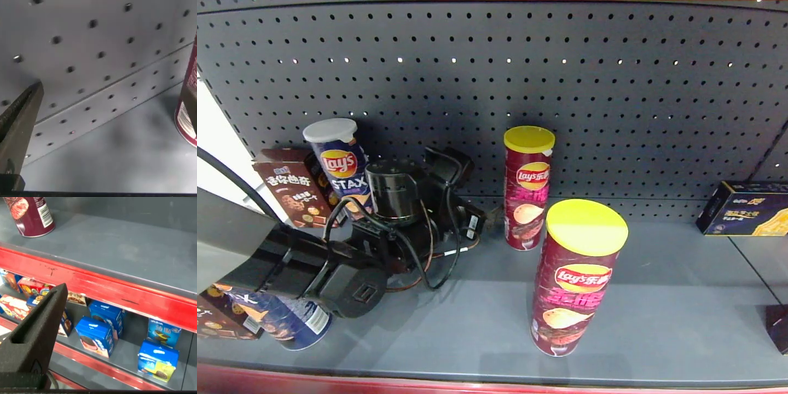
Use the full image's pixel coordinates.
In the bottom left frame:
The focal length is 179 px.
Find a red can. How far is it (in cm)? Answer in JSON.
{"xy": [29, 216], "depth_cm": 29.6}
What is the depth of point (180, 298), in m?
0.223
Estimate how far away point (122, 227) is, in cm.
33.6
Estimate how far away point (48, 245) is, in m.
0.305
